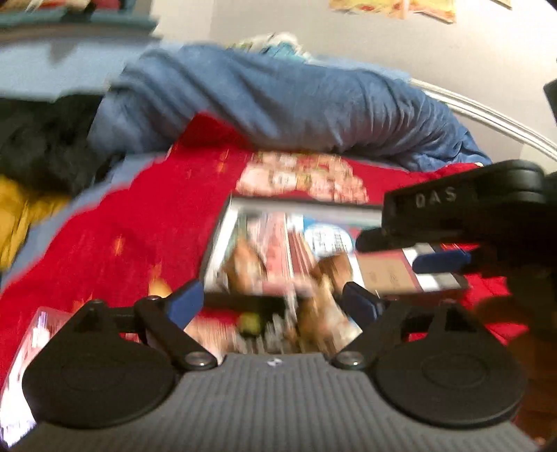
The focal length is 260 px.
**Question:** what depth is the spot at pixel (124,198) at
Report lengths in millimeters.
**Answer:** 409 millimeters

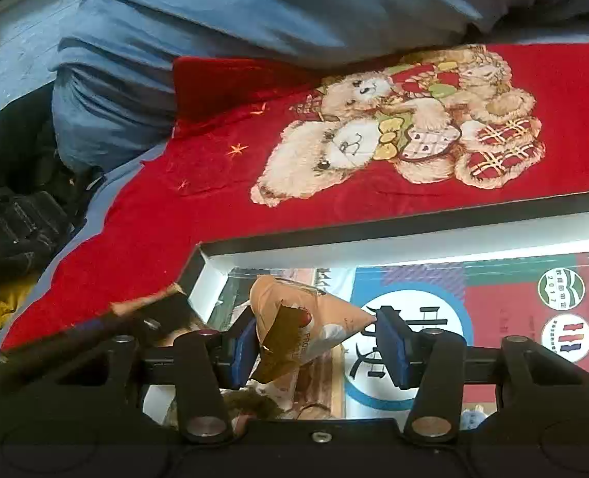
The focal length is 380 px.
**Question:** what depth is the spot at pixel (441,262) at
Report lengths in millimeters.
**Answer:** 231 millimeters

